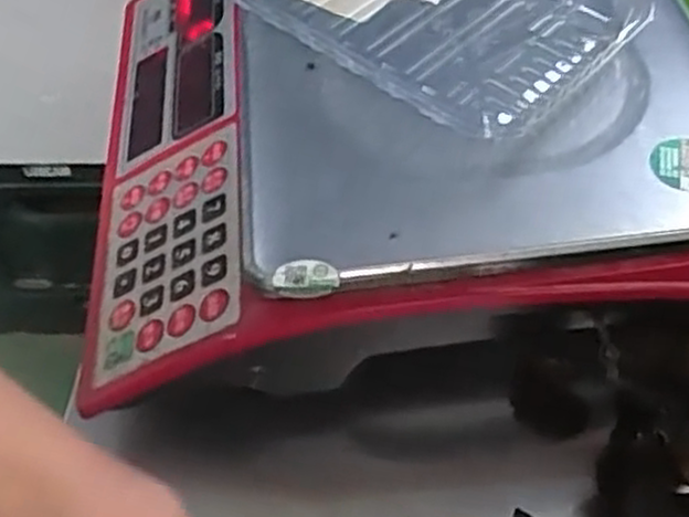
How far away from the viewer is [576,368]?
0.384 m

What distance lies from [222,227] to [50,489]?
4.99 inches

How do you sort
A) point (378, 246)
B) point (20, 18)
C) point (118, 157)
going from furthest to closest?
point (20, 18) > point (118, 157) > point (378, 246)

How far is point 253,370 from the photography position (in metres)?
0.357

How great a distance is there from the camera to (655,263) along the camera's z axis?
12.65 inches

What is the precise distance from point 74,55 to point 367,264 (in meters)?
0.699

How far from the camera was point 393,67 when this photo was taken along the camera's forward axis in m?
0.369

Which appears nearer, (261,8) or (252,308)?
(252,308)

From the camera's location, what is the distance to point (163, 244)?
38.8 cm

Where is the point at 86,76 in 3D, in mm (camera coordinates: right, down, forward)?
(-283, -201, 926)

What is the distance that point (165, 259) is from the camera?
0.381 metres

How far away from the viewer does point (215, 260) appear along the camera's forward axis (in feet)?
1.192

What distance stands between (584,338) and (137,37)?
31.3 cm

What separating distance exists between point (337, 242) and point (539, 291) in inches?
3.24

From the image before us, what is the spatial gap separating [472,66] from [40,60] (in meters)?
0.683

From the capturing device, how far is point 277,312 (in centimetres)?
33.1

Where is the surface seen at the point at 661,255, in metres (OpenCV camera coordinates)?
(0.123, -0.001, 0.319)

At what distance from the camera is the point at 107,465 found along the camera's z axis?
31.7cm

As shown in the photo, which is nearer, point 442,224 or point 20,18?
point 442,224

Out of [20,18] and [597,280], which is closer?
[597,280]

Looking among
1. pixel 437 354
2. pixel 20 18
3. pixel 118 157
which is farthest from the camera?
pixel 20 18

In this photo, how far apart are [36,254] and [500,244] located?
1.034 metres

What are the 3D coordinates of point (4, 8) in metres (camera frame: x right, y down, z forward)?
(-0.348, -0.257, 0.864)
